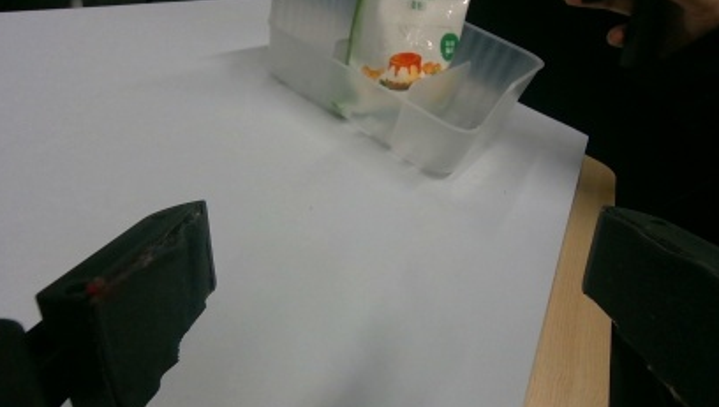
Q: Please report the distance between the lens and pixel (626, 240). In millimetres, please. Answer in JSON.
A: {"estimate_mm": 76}
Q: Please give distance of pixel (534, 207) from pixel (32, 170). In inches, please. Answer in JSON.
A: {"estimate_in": 14.0}
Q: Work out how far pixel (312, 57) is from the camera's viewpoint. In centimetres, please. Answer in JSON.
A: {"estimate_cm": 32.8}
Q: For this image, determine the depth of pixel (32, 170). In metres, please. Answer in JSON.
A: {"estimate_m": 0.216}
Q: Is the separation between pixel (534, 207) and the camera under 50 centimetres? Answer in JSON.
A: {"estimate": true}
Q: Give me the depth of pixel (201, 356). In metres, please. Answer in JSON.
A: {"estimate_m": 0.165}
